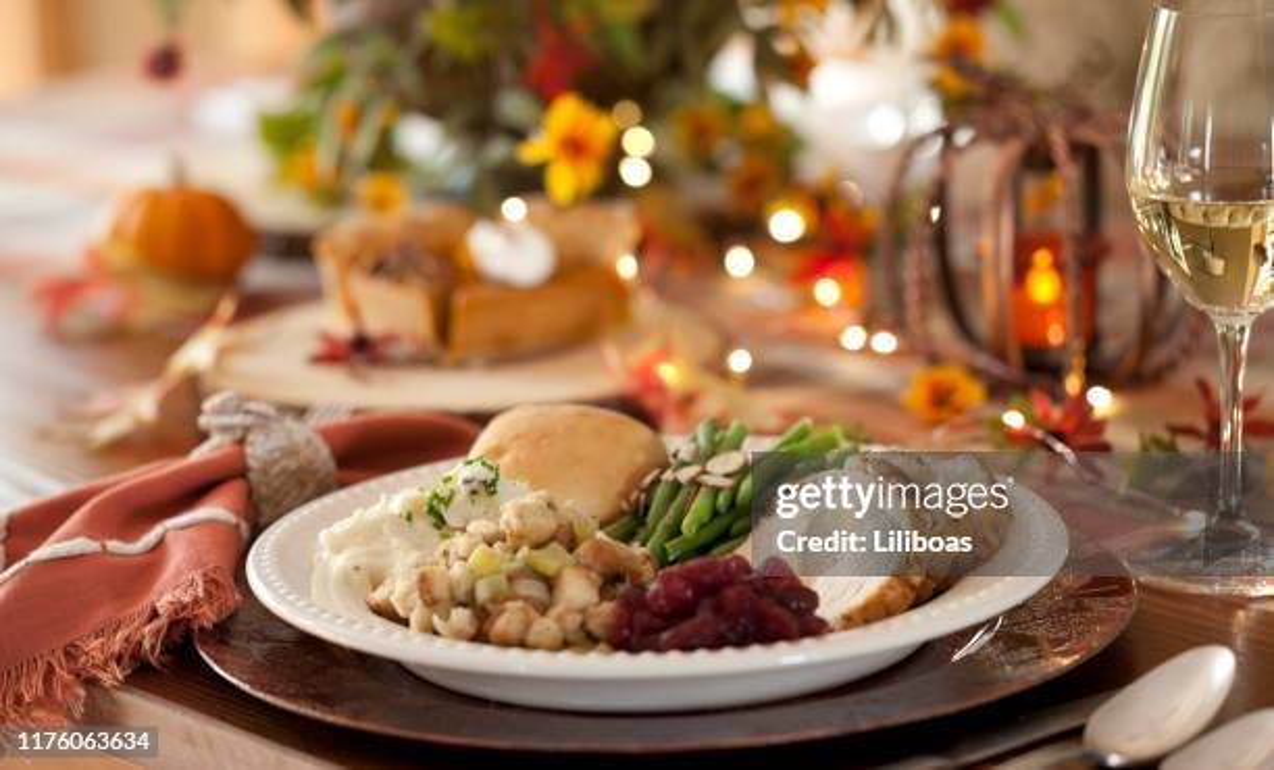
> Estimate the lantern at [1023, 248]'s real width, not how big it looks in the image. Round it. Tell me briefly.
That'd be about 15 cm.
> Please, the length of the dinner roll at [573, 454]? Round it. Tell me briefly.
Looks like 8 cm.
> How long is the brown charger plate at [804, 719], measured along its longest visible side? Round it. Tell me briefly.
Around 32 cm long.
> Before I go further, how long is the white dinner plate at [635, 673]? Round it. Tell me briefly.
27 cm end to end.
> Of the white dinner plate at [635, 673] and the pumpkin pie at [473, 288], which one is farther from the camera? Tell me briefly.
The pumpkin pie is further away.
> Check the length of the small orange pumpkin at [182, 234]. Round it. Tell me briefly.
It comes to about 9 cm.
